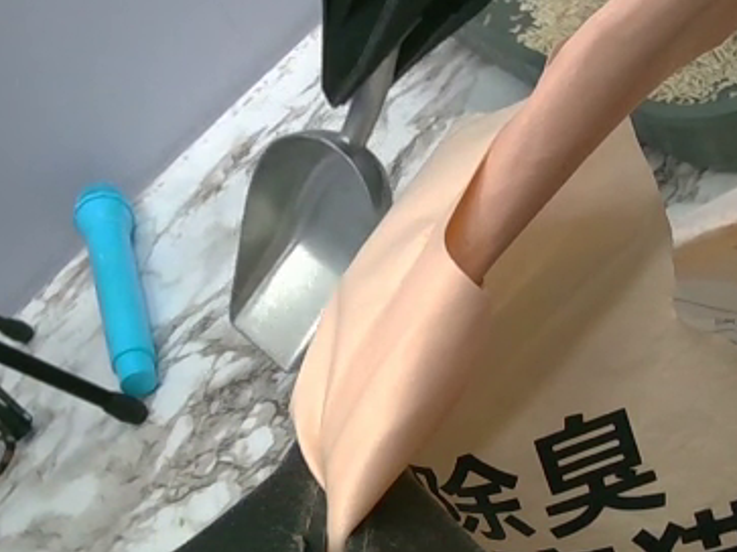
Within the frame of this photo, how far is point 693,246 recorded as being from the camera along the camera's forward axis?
0.625 ft

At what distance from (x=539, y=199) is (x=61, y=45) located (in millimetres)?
647

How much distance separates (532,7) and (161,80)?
13.00 inches

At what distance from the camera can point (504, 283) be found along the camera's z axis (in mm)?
129

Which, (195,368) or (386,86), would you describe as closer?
(386,86)

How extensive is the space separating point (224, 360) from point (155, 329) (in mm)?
91

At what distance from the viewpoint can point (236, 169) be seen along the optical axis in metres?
0.668

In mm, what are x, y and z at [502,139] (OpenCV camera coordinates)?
(17, -17, 102)

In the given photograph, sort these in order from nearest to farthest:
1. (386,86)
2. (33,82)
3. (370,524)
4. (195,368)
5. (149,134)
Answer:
(370,524) < (386,86) < (195,368) < (33,82) < (149,134)

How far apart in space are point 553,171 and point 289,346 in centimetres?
33.3

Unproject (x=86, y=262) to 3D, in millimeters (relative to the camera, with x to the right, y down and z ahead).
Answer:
(-251, -11, 715)

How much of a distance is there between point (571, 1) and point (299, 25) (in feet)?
0.944

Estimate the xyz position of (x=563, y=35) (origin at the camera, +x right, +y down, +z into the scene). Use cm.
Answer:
(12.6, -15.5, 51.9)

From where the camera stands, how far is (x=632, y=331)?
0.464 ft

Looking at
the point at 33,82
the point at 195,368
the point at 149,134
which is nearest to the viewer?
the point at 195,368

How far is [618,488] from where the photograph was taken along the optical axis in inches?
5.66

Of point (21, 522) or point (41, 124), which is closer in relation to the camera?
point (21, 522)

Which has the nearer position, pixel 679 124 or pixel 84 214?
pixel 679 124

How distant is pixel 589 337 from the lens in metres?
0.140

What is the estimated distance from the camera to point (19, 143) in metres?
0.681

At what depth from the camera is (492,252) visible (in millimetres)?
101

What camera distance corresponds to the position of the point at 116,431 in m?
0.554

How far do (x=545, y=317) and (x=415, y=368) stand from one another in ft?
0.159
